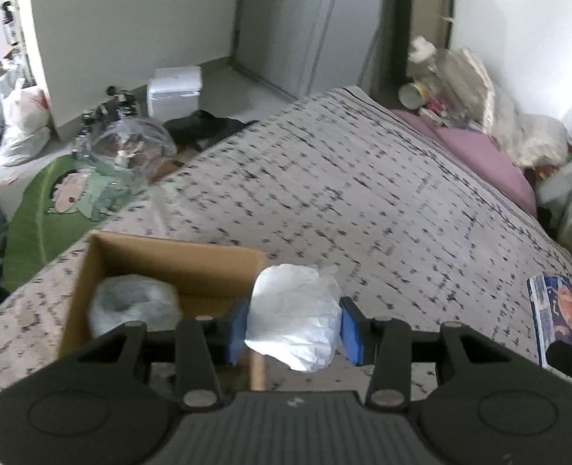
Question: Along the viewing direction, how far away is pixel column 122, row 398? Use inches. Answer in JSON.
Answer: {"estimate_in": 2.2}

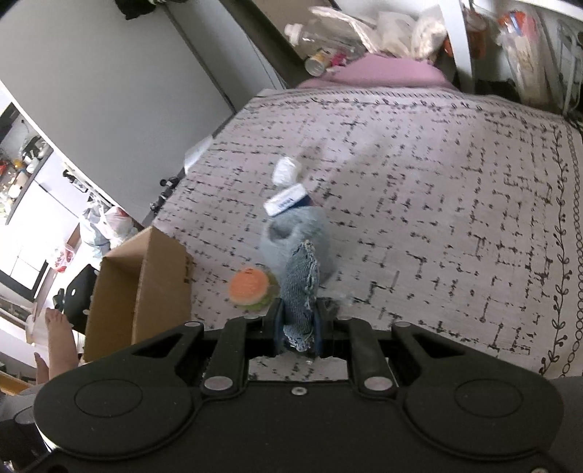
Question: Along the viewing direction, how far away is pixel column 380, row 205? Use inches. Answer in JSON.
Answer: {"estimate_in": 12.5}

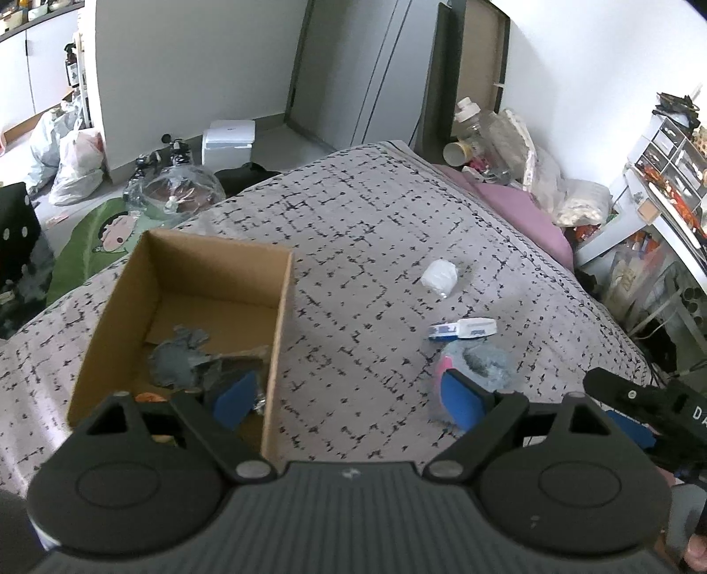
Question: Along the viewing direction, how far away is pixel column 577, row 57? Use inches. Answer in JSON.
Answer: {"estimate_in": 22.6}

